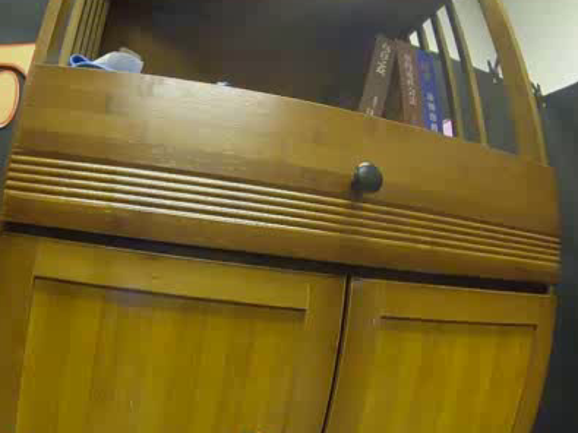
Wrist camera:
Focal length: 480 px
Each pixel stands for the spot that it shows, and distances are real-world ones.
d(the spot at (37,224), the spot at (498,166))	46.6cm
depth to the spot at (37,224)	31.5cm
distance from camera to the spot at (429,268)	42.8cm
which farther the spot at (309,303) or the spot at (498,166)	the spot at (498,166)
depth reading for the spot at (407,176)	43.5cm
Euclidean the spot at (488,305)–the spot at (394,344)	10.8cm
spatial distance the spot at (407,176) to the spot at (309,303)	16.5cm
